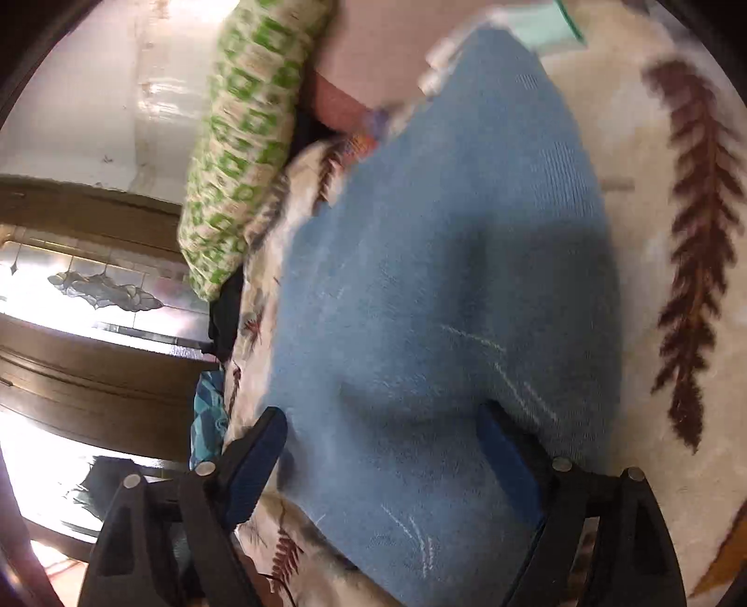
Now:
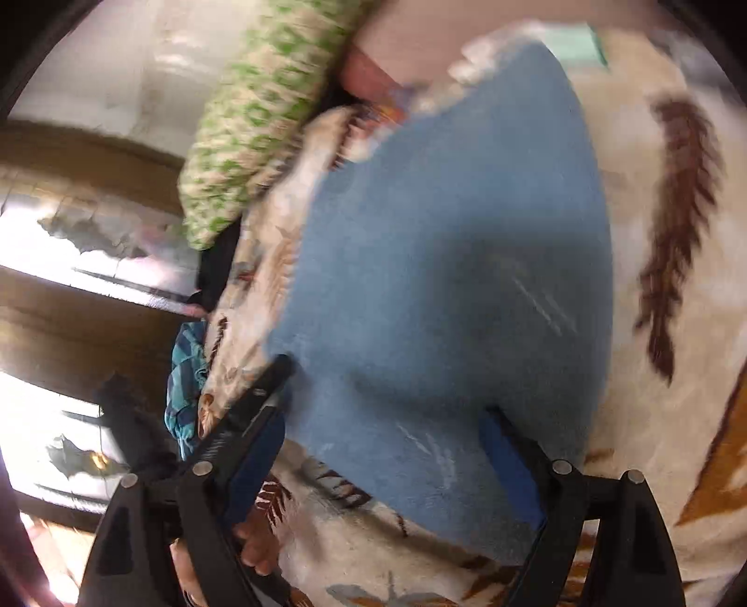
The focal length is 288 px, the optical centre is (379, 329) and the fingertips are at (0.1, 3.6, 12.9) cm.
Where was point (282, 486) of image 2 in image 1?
[294, 542]
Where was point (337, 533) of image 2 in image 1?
[343, 594]
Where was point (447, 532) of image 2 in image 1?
out of view
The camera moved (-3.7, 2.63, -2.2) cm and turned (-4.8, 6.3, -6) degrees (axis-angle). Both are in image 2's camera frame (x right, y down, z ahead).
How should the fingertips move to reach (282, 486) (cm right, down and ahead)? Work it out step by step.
Match in image 1: (294, 542)
Lens distortion: too large to triangulate
Depth: about 27.4 cm
Right of the camera: about -10.8 cm
Down from the camera: about 17.5 cm
Offset = (right, down, depth) - fingertips = (-10.8, 17.5, 27.4) - (0.1, 3.6, 12.9) = (-10.9, 13.9, 14.5) cm
Is that point where the fingertips would close? no
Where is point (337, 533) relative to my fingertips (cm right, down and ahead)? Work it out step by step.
Match in image 1: (343, 594)
Lens distortion: too large to triangulate
Depth: about 20.5 cm
Right of the camera: about -3.7 cm
Down from the camera: about 18.1 cm
Offset = (right, down, depth) - fingertips = (-3.7, 18.1, 20.5) - (0.1, 3.6, 12.9) = (-3.8, 14.5, 7.6) cm
Is that point where the fingertips would close? no
